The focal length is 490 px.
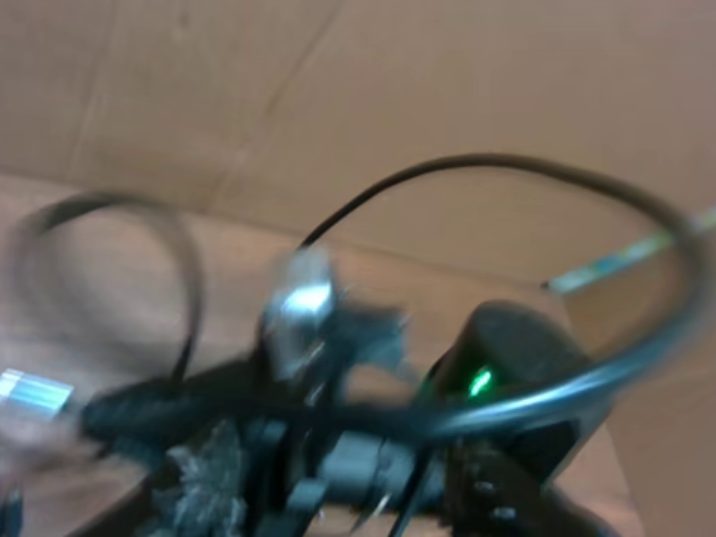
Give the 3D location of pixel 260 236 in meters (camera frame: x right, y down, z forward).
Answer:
(-0.123, -0.040, 0.610)

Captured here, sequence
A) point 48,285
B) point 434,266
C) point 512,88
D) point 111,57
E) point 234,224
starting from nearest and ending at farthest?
1. point 111,57
2. point 48,285
3. point 512,88
4. point 234,224
5. point 434,266

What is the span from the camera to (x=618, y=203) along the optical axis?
70.5 centimetres

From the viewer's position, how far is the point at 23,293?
42.7cm

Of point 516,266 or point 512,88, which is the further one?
point 516,266

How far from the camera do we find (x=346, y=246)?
0.691 metres

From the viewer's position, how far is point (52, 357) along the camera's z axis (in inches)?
16.46

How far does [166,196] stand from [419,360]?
39.1 centimetres

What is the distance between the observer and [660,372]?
0.825 meters

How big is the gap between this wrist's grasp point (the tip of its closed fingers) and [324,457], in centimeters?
13.1

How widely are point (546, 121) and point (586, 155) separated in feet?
0.336

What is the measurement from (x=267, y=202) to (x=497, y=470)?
1.760 ft

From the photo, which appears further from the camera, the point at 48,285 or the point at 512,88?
the point at 512,88

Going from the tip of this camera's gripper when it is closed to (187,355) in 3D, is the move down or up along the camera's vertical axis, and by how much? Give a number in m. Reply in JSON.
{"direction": "down", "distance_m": 0.051}

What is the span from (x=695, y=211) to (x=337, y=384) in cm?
79.4

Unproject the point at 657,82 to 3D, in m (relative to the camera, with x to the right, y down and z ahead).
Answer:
(0.306, -0.190, 0.496)

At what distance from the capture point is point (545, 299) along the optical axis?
3.111 ft

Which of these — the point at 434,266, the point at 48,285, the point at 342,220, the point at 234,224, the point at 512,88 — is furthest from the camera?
the point at 434,266

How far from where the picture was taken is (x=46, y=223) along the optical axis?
0.465 meters

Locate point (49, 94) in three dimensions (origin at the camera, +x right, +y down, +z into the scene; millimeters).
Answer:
(-260, -147, 402)

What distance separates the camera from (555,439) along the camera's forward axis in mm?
198

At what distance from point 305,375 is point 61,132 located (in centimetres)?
38.9

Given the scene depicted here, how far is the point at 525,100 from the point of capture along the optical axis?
494 mm

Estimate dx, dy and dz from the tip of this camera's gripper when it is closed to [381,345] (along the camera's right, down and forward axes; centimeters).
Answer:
(1.1, -0.4, 9.6)

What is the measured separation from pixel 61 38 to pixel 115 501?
0.372 m

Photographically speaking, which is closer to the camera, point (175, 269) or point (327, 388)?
point (327, 388)

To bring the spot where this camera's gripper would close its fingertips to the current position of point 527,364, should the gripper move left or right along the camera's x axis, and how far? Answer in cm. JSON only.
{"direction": "right", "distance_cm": 7.1}
